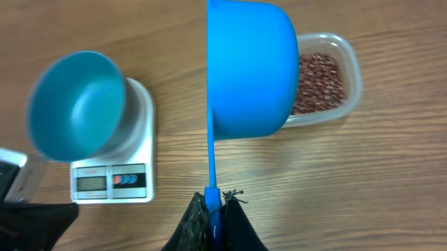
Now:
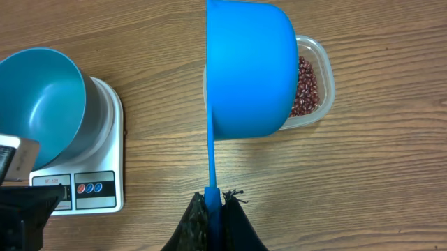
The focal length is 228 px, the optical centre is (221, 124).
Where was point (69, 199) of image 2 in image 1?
[105, 189]
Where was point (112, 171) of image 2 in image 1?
[144, 164]
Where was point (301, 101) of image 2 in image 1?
[326, 97]
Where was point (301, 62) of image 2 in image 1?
[327, 59]
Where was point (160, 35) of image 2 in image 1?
[189, 38]
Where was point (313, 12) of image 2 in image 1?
[339, 11]
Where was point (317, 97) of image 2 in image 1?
[343, 94]
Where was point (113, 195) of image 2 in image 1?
[145, 186]
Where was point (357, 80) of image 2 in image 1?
[386, 77]
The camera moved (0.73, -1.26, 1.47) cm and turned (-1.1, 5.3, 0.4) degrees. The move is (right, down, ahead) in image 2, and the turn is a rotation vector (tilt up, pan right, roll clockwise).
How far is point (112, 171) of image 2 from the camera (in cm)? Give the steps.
Match in image 1: (144, 164)
Lens distortion: small
With the camera's turn undone = (144, 164) rotated by (1.1, -5.3, -0.4) degrees = (120, 162)
Disparity in y = 162 - 171 = -9 px, too small to triangulate
Depth: about 34.2 cm
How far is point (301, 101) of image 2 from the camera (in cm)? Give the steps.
Match in image 1: (326, 97)
Lens distortion: small
With the camera's turn undone = (326, 97) rotated by (1.1, -5.3, -0.4) degrees = (301, 93)
Disparity in y = 93 - 101 = -8 px, too small to triangulate
Depth: about 29.6 cm
